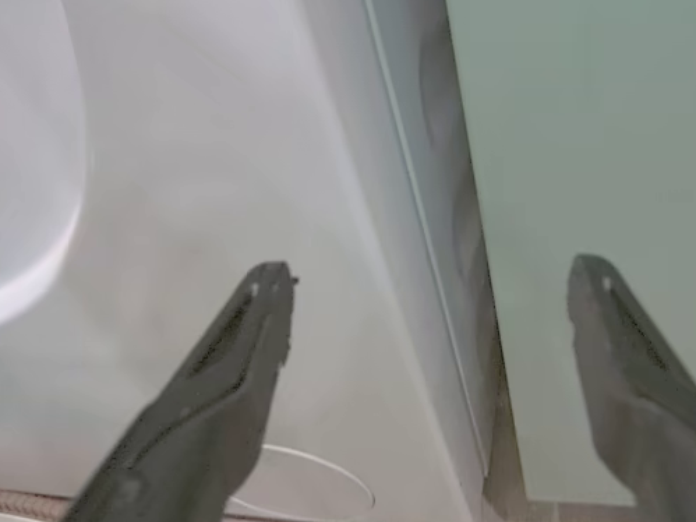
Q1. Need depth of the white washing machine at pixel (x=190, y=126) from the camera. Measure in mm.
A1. 229

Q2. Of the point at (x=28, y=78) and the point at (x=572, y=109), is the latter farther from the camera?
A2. No.

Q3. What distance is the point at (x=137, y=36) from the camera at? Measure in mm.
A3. 206

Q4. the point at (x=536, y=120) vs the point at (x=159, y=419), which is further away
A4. point at (x=536, y=120)

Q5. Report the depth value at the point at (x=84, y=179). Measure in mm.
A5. 264

